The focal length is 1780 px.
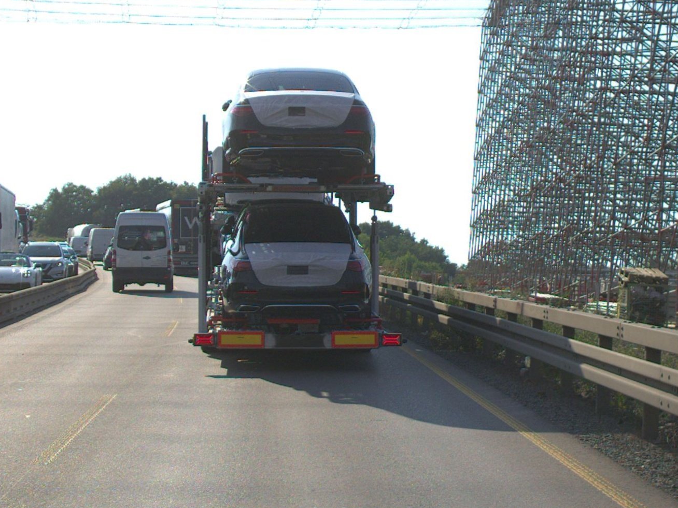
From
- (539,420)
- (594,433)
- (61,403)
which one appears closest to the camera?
(594,433)

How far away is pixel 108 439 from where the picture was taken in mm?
13982

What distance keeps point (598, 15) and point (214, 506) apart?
54.3 m

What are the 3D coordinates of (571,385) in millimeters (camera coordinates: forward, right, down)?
(18473, 2418, 1357)

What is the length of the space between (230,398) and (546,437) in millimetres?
4437

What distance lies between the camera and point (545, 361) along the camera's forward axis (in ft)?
66.5

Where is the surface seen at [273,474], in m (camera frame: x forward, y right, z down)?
(11.83, -0.43, 1.46)

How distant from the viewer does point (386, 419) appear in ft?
51.6

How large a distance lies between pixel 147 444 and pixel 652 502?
436cm

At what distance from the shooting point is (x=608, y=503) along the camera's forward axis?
10.7 m

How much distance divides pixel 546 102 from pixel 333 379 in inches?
2127

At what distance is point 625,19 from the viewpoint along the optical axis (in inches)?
2061

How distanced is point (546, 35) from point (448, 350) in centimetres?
5104

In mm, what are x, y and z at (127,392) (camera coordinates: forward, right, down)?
(18229, -2175, 1414)

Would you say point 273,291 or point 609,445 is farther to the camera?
point 273,291

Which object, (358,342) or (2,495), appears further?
(358,342)

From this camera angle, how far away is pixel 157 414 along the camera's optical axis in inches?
629

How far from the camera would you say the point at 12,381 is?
19394 millimetres

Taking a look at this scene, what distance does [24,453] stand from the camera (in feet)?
42.3

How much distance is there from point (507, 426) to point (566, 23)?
54166 millimetres

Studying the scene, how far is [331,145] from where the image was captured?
20980 mm

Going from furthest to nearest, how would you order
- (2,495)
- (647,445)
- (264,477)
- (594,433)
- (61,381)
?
(61,381) → (594,433) → (647,445) → (264,477) → (2,495)

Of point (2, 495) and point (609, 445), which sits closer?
point (2, 495)
